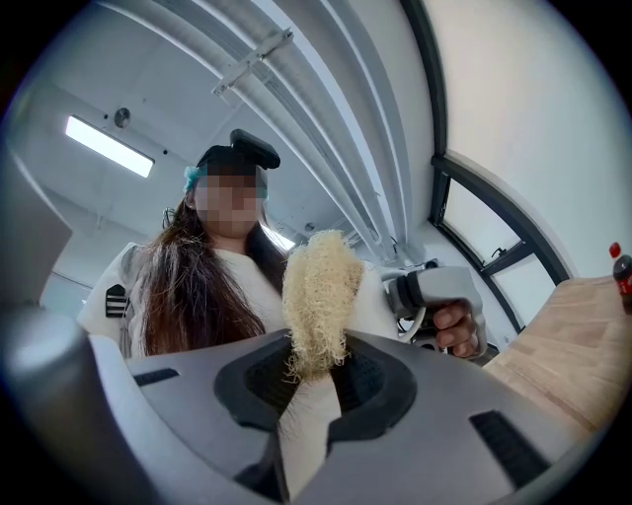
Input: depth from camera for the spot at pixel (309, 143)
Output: about 0.74 metres
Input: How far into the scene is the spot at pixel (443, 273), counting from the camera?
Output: about 0.09 metres
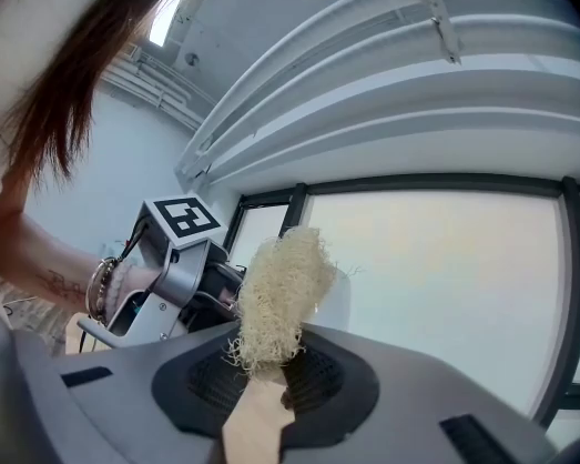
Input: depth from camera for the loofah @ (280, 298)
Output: about 0.09 metres
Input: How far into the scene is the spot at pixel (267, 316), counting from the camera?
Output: about 0.09 metres
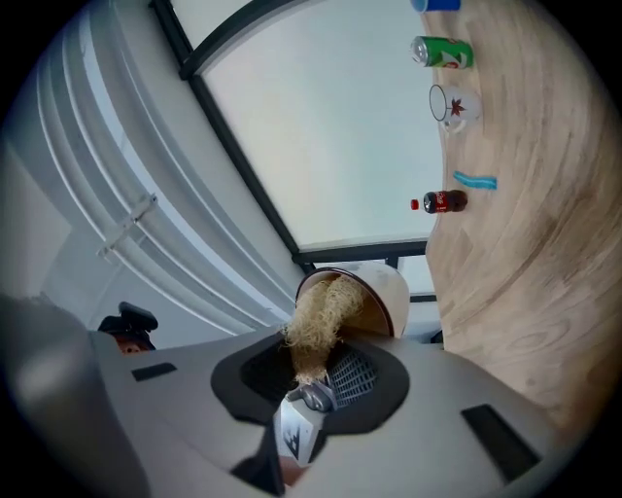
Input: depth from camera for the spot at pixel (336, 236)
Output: about 1.23 metres
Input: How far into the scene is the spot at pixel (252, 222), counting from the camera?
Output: about 1.00 metres
